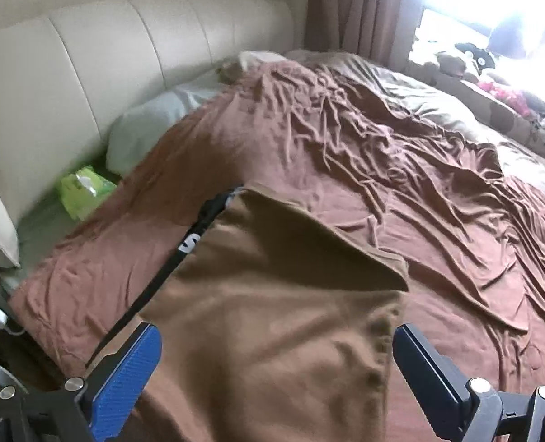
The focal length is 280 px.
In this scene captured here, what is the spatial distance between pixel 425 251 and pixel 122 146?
1.975 ft

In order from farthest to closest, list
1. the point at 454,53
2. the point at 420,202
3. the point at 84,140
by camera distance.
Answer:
the point at 454,53 → the point at 420,202 → the point at 84,140

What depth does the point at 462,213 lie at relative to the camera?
1.756 feet

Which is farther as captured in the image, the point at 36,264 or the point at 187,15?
the point at 187,15

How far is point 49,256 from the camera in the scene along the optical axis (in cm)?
33.4

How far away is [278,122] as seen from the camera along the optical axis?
536 mm

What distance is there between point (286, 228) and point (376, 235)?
213 mm

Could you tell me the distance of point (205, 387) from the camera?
191mm

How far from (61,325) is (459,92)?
181.3 centimetres

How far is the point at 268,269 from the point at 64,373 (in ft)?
0.945

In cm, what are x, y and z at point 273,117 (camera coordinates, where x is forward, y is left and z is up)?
(53.6, -0.2, 21.1)

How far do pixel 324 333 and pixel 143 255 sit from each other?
0.926 feet

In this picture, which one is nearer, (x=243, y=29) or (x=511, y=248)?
(x=511, y=248)

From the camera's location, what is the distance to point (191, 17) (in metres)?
0.587

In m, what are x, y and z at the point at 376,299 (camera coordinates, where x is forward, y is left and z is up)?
(0.271, -0.110, -0.082)

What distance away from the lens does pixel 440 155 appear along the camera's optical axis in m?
0.708

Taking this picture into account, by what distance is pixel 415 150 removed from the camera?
688 millimetres

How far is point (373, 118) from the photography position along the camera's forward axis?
0.782m

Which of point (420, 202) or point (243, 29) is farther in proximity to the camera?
point (243, 29)

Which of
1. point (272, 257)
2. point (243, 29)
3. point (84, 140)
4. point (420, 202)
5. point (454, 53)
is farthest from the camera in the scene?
point (454, 53)

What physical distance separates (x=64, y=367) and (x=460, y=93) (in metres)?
1.838

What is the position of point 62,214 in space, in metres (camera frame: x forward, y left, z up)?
(0.398, 0.380, 0.020)

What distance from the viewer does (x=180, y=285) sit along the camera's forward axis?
0.273 m
